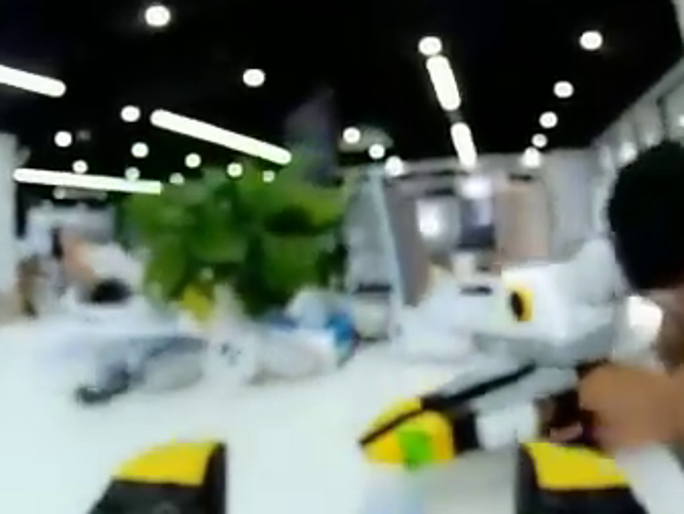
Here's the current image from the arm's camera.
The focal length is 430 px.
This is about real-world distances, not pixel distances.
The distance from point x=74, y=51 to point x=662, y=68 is 20 ft.
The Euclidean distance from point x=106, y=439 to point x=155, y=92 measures 16 ft.
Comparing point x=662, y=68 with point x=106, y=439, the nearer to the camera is point x=106, y=439.
